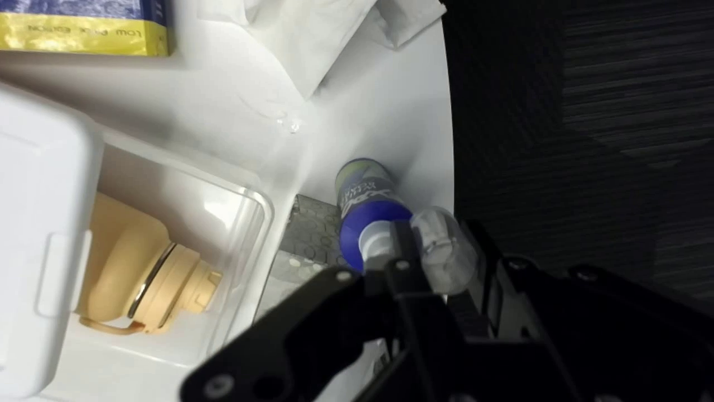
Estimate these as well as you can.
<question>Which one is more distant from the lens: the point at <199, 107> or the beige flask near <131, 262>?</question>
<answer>Farther: the point at <199, 107></answer>
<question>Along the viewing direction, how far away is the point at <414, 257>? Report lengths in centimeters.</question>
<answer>About 13.3 cm.</answer>
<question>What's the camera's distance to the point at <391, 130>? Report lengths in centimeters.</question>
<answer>The camera is 37.7 cm from the point at <391, 130>.</answer>
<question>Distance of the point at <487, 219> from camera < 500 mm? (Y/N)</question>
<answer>N</answer>
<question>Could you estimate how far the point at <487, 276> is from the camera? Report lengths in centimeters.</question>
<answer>13.3 cm, roughly.</answer>
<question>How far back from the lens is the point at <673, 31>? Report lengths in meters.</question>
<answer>Somewhere near 1.088 m.</answer>
